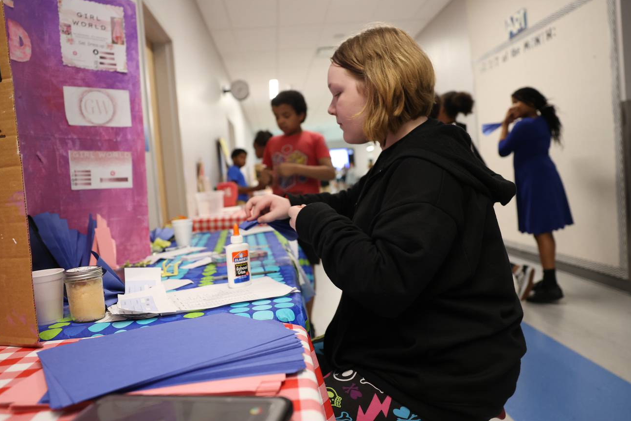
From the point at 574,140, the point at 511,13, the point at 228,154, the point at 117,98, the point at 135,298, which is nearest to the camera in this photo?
the point at 135,298

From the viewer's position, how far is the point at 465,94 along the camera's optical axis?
301 cm

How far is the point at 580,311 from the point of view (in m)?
2.60

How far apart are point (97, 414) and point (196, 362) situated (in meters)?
0.12

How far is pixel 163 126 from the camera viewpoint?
3.29 m

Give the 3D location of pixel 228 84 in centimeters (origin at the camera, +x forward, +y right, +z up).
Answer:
(764, -158, 228)

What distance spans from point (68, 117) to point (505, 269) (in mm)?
1230

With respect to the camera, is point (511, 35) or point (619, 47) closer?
point (619, 47)

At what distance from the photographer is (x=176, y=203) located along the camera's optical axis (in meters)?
3.41

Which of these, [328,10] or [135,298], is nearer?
[135,298]

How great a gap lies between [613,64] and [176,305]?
3207 millimetres

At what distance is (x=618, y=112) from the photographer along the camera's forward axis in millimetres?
2817

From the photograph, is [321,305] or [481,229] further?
[321,305]

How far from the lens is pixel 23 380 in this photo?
0.56 meters

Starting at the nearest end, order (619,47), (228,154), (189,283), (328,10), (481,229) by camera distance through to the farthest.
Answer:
(481,229) → (189,283) → (619,47) → (328,10) → (228,154)

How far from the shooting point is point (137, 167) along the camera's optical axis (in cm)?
143

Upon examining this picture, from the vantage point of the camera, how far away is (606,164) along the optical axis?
299 centimetres

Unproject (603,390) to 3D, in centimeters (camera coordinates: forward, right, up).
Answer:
(171, 118, -74)

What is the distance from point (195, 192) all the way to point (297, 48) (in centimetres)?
340

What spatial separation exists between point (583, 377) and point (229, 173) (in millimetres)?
4259

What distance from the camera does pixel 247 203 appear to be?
117 cm

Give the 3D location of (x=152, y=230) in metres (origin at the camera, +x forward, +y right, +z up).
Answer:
(2.28, -0.89, -0.11)

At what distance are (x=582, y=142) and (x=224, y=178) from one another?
4.19 meters
